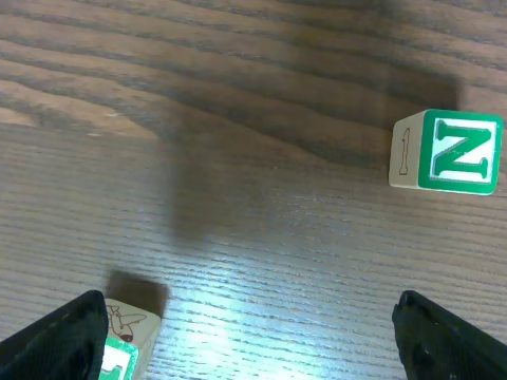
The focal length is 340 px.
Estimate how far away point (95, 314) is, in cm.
9.1
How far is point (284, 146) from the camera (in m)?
0.157
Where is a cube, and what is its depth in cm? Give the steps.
Location: (446, 146)
Edges: (442, 190), (450, 111)
Size in the image = sqrt((450 - 442)^2 + (190 - 111)^2) = 79 px
Physical size ≈ 2.9 cm
Depth = focal length * physical size / size in the image = 340 * 2.9 / 79 = 12.5 cm
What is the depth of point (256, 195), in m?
0.159
